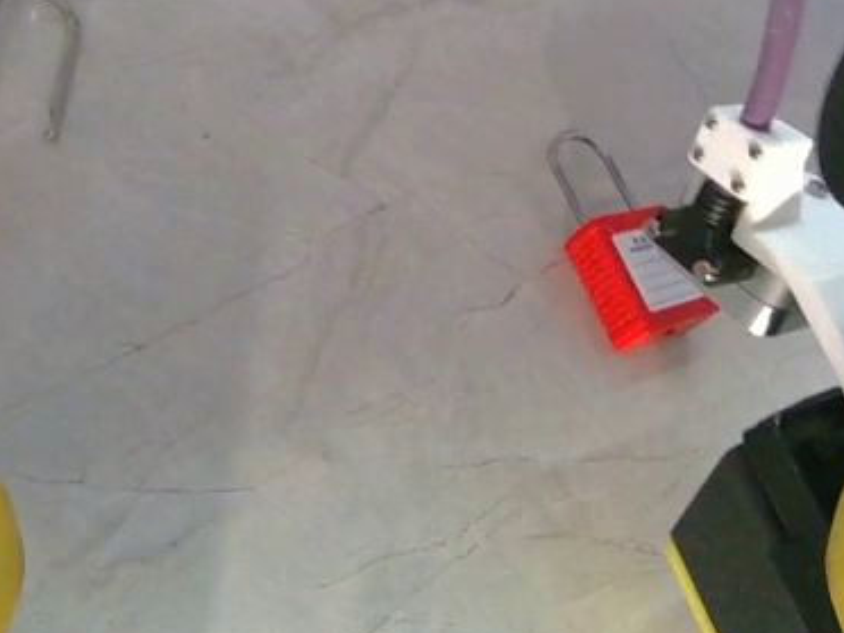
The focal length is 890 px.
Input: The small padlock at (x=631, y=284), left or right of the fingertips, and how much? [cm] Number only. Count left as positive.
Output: -7
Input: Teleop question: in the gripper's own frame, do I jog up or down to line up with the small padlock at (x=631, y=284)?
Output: down
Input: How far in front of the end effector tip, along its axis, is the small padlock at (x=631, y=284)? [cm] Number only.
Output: 20
